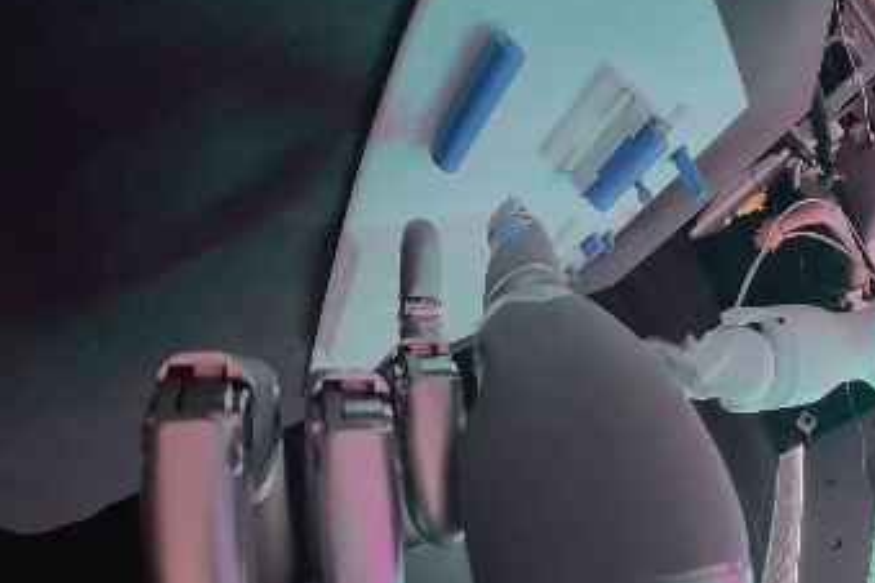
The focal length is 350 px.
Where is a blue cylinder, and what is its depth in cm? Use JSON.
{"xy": [502, 58], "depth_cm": 10.5}
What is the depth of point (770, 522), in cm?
204.4
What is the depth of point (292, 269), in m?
0.16
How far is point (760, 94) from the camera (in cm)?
28.2
